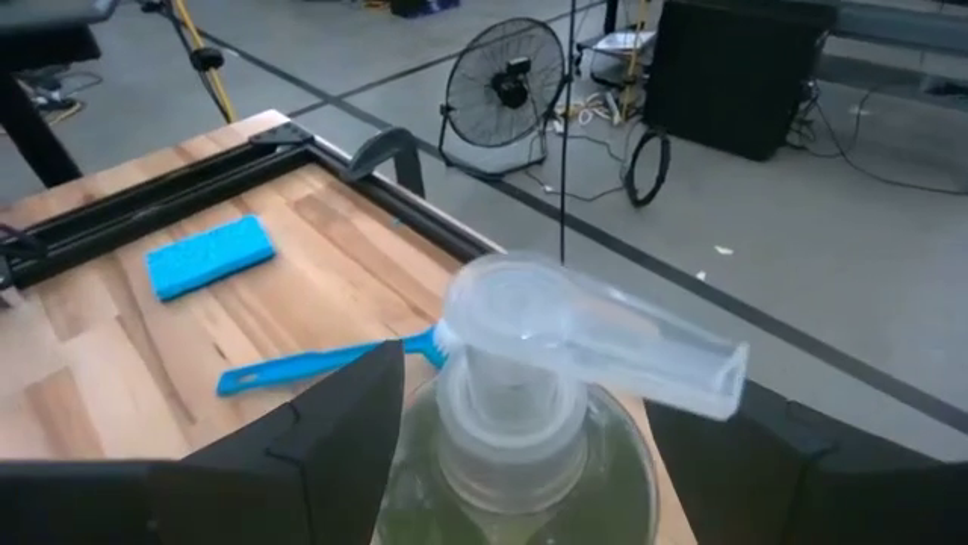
Turn this picture through a half turn: is the blue sponge then on the right or left of it?
right
Suppose the image were accidentally flipped top-to-bottom. On which side of centre would the blue sponge then be, right or left?
left
